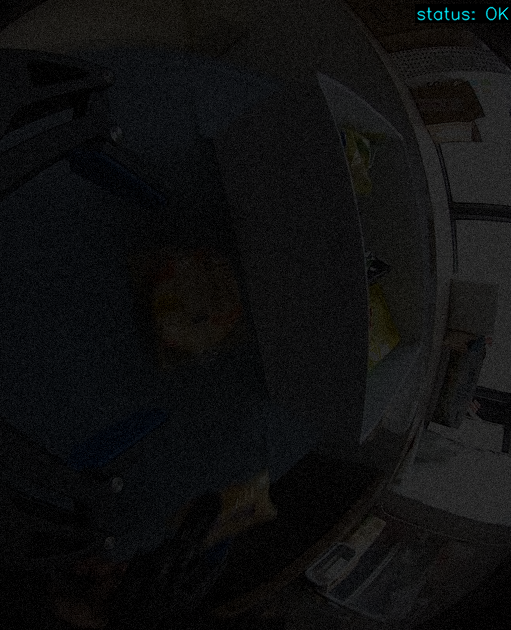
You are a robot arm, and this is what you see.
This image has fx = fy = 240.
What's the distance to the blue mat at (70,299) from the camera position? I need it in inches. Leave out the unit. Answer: 5.4
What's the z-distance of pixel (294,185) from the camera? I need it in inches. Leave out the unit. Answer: 5.5
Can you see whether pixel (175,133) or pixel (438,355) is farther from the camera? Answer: pixel (438,355)
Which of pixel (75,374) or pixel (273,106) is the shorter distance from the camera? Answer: pixel (273,106)
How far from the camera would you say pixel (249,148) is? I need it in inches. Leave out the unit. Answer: 6.1
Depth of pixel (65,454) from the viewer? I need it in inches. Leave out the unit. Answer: 5.4
